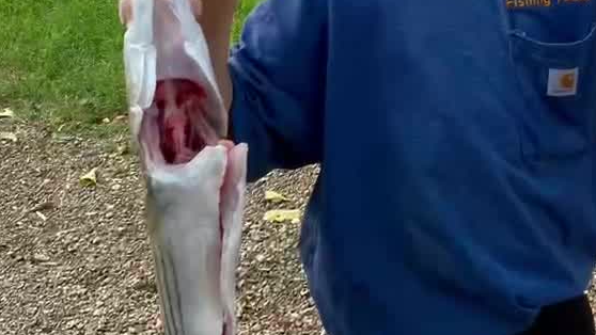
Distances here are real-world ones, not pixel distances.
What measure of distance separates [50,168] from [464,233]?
11.9 ft

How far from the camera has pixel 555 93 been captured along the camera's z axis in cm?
191

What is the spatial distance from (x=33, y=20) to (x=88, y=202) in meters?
2.33

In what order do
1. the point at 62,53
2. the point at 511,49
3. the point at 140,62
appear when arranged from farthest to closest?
the point at 62,53 > the point at 511,49 > the point at 140,62

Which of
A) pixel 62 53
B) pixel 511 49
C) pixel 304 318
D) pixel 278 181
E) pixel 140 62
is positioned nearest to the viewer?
pixel 140 62

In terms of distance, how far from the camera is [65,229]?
4768 millimetres

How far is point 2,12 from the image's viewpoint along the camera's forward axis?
23.6 ft

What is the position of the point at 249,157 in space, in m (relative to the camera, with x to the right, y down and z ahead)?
(-0.08, -0.02, 1.98)

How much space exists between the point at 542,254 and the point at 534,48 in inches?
13.9

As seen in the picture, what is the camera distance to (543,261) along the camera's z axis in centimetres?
198

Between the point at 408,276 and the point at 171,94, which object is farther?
the point at 408,276

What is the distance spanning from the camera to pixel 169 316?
161 centimetres

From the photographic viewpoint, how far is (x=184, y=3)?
5.15 feet

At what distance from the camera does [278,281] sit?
13.9 ft

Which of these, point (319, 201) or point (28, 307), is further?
point (28, 307)

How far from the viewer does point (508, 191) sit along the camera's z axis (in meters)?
1.91

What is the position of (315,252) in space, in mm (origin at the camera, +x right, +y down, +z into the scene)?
(33, 151, 2118)

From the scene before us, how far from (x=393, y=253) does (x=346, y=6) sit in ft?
1.39

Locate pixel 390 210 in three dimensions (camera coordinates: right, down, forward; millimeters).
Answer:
(156, 73, 1977)

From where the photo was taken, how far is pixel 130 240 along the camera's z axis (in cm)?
464

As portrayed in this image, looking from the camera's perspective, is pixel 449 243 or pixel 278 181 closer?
pixel 449 243

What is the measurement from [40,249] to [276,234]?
90 cm

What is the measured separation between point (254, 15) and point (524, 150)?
1.74ft
